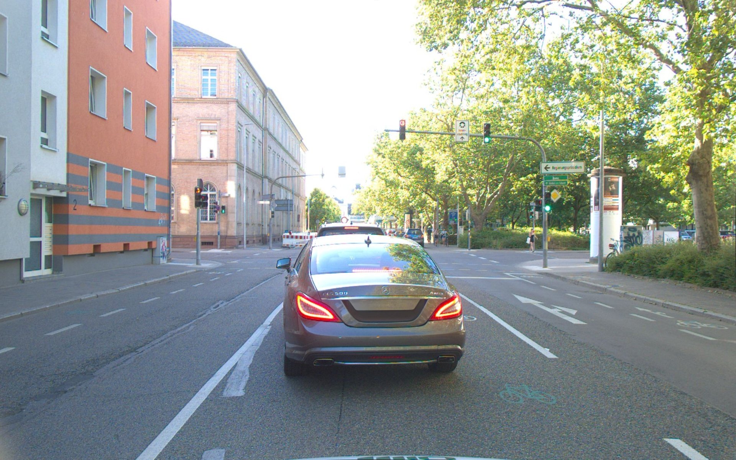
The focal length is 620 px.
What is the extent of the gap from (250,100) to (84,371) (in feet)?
147

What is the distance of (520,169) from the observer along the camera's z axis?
59538 mm

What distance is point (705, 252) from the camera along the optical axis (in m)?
17.1

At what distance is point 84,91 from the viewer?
18699mm

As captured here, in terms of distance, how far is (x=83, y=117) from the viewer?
1870cm

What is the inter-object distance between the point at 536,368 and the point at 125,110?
65.1ft

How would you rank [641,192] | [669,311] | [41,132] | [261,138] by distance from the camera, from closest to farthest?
[669,311] < [41,132] < [641,192] < [261,138]

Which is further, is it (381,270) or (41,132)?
(41,132)

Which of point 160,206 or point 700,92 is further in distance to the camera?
point 160,206

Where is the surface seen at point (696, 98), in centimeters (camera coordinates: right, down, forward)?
(788, -298, 1510)

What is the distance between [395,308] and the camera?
573cm

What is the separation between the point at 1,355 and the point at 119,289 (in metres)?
8.22

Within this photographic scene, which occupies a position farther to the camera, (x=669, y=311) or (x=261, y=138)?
(x=261, y=138)

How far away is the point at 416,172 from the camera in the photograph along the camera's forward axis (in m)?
67.0

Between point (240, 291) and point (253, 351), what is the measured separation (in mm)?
7978

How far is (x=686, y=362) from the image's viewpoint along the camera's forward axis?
7487 millimetres

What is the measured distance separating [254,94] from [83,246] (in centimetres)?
3444

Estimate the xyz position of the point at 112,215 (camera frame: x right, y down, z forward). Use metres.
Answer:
(-8.84, -0.35, 20.89)

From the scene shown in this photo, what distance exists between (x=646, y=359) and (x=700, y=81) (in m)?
10.1

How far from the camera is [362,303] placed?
557 centimetres

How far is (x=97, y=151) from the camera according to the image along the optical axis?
64.8 feet

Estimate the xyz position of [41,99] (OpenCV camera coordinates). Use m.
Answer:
(-8.80, -3.20, 16.36)

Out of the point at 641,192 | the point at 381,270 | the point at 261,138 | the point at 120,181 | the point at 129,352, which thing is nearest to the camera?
the point at 381,270
